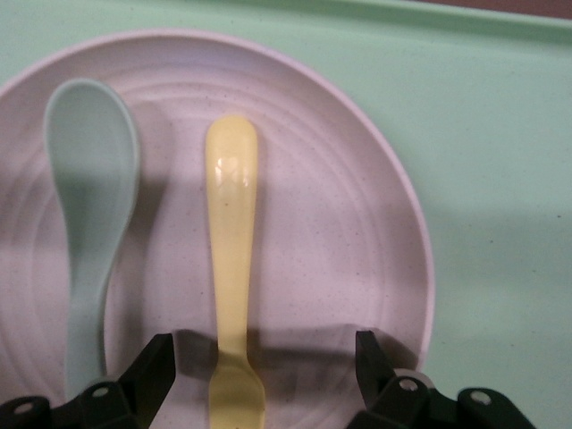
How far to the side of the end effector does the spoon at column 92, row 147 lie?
left 65 millimetres

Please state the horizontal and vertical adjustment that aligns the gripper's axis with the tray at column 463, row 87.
right 88 millimetres; up 117 millimetres

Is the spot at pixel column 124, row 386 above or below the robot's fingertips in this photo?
below

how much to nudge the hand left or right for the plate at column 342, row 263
right 35 millimetres

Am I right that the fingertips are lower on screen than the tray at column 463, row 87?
yes

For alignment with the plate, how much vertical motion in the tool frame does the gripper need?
up 39 millimetres

